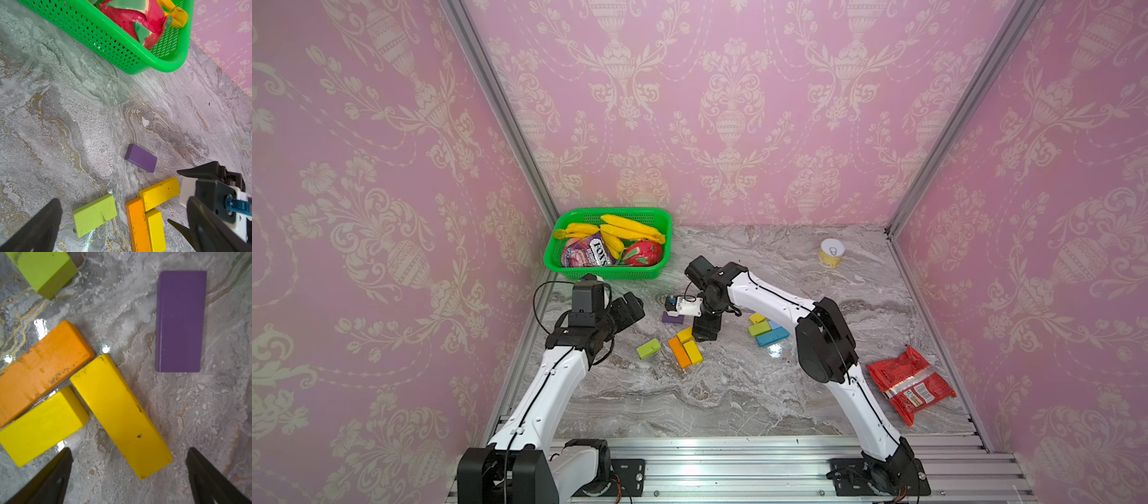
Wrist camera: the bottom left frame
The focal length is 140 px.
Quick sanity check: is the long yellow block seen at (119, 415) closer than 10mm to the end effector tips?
no
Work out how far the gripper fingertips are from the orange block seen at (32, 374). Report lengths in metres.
~0.08m
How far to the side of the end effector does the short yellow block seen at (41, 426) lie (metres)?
0.06m left
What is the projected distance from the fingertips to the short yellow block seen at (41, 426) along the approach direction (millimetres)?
~13mm
